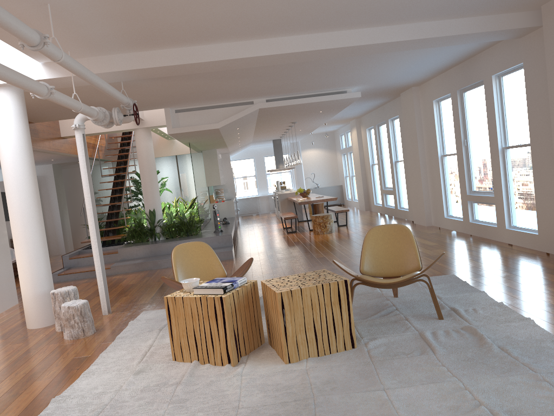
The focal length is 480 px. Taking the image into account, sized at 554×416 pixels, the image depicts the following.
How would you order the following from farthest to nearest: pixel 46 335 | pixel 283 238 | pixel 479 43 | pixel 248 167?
pixel 248 167 → pixel 283 238 → pixel 479 43 → pixel 46 335

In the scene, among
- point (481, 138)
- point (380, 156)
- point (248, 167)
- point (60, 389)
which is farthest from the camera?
point (248, 167)

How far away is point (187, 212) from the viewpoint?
33.3 feet

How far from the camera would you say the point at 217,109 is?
27.5ft

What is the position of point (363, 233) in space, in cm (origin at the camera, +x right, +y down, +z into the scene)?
(173, 50, 954)

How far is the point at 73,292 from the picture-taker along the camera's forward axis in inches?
199

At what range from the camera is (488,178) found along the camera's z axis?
7.19m

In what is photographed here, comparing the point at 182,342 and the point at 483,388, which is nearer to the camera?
the point at 483,388

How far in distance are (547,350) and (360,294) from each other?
2.04 meters

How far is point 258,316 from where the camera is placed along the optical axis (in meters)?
3.81

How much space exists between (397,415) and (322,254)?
5.21 m

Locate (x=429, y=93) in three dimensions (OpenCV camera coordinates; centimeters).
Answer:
(278, -209, 876)

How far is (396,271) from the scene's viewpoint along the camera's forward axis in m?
4.38

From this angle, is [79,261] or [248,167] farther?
[248,167]

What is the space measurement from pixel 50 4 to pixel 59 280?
569 cm

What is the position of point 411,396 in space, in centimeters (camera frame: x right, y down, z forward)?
(76, 106, 269)

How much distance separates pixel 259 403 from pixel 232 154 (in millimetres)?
14246

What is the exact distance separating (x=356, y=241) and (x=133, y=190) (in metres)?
7.55

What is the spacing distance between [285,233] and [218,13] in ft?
24.1

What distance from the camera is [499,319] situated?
374 cm

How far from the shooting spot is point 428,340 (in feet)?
11.3

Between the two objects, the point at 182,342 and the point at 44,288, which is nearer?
the point at 182,342

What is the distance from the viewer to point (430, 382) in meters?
2.80
